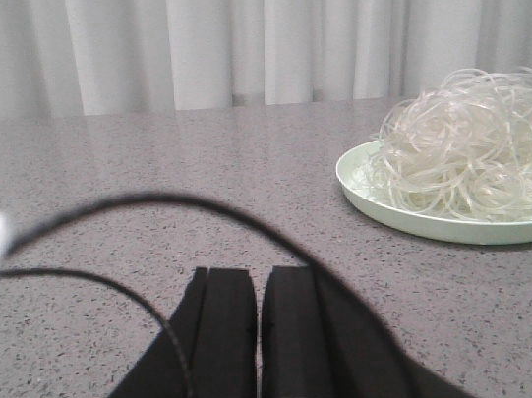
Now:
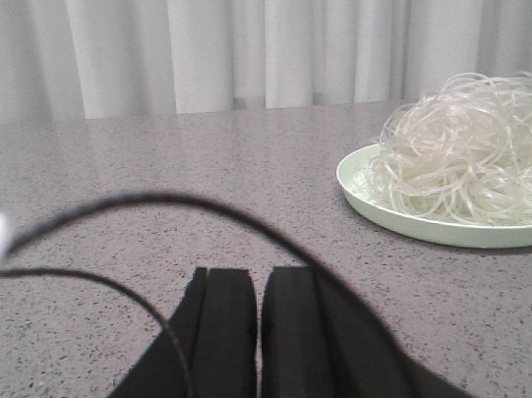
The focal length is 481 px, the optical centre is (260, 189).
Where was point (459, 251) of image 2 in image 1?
[458, 247]
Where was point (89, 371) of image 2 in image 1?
[88, 368]
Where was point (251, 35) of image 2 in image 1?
[250, 32]
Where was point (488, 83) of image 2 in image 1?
[487, 78]
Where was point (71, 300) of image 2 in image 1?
[69, 296]
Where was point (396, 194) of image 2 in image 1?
[395, 190]
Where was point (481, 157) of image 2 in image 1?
[480, 153]
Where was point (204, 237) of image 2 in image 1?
[202, 233]
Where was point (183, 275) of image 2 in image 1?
[182, 272]
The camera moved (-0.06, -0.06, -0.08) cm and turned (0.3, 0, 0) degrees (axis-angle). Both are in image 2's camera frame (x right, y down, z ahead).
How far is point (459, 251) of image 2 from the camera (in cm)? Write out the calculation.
In image 1: (458, 247)
Lens distortion: small
Without the rotation = (458, 247) rotated by (-0.3, 0, 0) degrees = (458, 250)
Shift in x = 458 − 459 = -1 px, too small to triangulate
Depth ≈ 30.5 cm
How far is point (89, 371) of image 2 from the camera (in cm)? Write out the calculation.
In image 1: (88, 368)
Lens distortion: small
Without the rotation = (88, 368) rotated by (-0.3, 0, 0) degrees = (88, 371)
Shift in x = 88 − 89 = -1 px, too small to triangulate
Depth ≈ 22.4 cm
